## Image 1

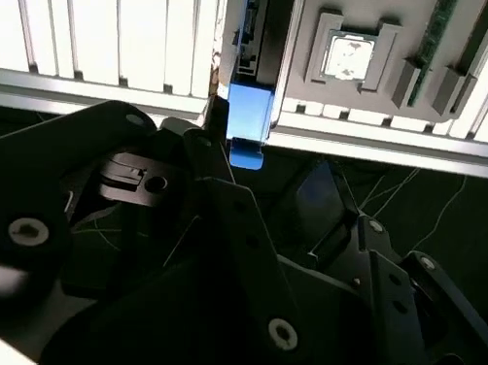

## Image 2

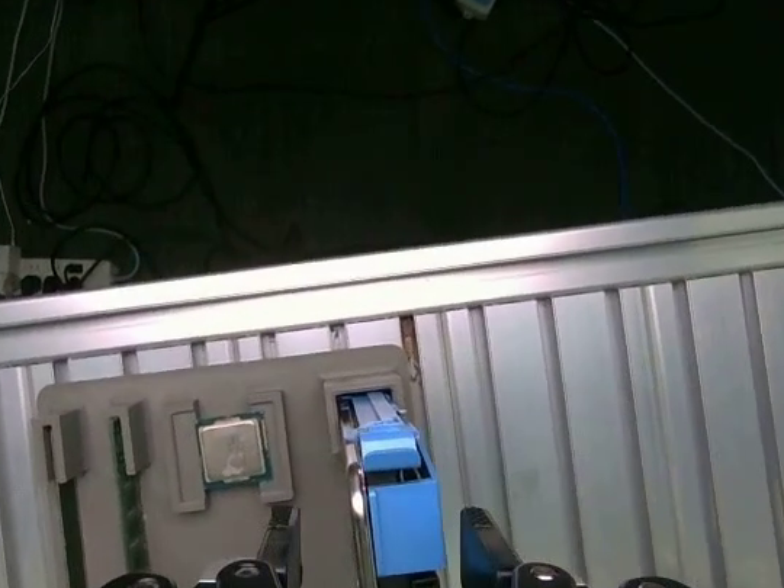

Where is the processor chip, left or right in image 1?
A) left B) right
B
